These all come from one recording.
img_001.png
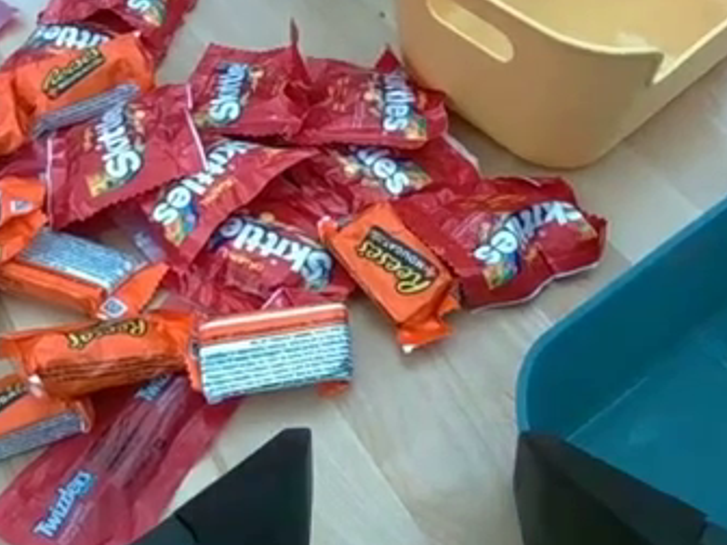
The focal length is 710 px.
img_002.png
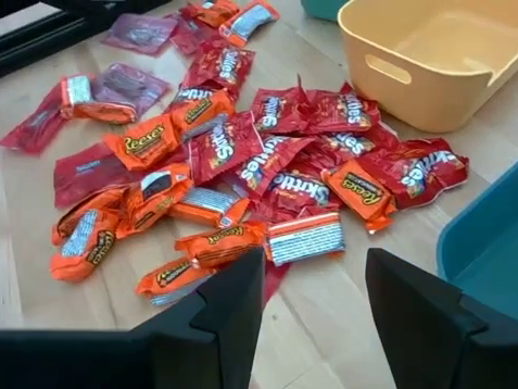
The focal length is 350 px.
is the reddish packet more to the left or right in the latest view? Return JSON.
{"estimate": "right"}

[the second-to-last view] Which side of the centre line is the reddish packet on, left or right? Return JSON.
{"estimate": "left"}

